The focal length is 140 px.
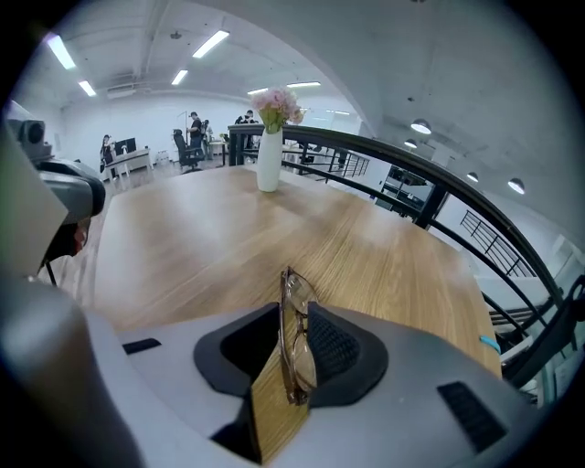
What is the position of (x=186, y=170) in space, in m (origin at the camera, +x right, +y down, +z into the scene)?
(-2.977, -1.792, 3.046)

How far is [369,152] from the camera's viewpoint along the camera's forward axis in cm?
53.2

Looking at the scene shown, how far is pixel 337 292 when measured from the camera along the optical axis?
18.0 centimetres

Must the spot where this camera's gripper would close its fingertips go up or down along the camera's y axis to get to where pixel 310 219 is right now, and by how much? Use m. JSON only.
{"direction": "up", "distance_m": 0.090}

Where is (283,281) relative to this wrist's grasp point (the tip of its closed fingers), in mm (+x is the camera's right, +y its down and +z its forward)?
(-7, 10, 76)

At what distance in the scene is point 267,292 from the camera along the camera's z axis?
0.165 metres

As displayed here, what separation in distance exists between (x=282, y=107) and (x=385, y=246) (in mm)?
402

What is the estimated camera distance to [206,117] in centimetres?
332.7

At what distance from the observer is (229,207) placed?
1.051 ft

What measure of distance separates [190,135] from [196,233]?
15.071 feet

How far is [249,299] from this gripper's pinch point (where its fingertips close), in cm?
7.1

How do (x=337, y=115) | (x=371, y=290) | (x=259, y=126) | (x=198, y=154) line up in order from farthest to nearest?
(x=337, y=115) > (x=198, y=154) > (x=259, y=126) > (x=371, y=290)

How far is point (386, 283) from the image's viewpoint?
0.667ft

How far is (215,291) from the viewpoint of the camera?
152 millimetres

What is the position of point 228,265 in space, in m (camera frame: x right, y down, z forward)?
(-0.095, 0.044, 0.186)

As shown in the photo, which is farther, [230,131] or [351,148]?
[230,131]

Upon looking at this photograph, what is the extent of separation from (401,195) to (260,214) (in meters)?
6.315

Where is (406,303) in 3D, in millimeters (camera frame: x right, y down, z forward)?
(182, 110, 174)

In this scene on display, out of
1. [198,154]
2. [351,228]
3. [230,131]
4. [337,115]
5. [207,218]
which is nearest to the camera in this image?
[207,218]

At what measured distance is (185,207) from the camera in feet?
0.954

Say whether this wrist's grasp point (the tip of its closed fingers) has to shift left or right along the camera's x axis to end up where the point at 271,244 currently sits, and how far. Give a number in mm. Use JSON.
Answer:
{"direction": "left", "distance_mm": 31}

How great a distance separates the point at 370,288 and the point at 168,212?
0.445 m

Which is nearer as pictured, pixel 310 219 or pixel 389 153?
pixel 310 219

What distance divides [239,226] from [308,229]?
0.465 ft

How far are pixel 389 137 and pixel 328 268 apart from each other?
6.311 meters

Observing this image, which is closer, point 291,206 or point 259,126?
point 291,206

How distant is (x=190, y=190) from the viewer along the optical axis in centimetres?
37.0
